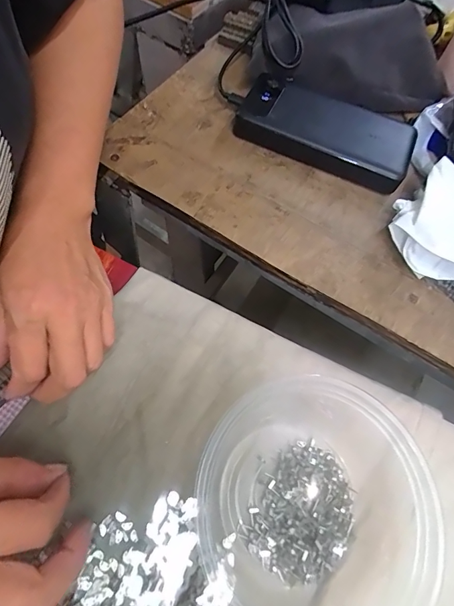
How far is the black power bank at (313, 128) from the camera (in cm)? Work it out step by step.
Edge pixels: (242, 100), (409, 166)
Actual size: about 16.4 cm
Apparent size = sqrt((409 - 242)^2 + (166 - 100)^2) = 180 px
Focal length: about 390 px
Depth = focal length * actual size / apparent size = 390 * 16.4 / 180 = 35.5 cm
